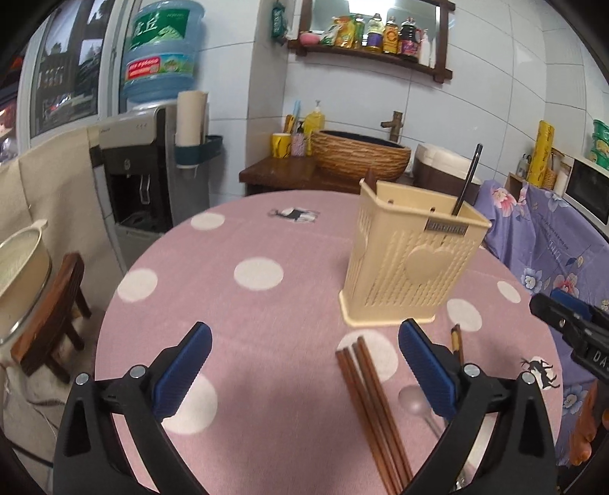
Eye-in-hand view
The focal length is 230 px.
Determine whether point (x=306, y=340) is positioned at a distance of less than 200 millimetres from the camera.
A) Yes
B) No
B
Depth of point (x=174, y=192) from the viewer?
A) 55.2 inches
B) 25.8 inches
B
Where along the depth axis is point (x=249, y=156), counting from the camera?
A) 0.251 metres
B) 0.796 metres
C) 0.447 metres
B
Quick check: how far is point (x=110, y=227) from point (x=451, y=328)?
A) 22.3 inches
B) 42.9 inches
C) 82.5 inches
B
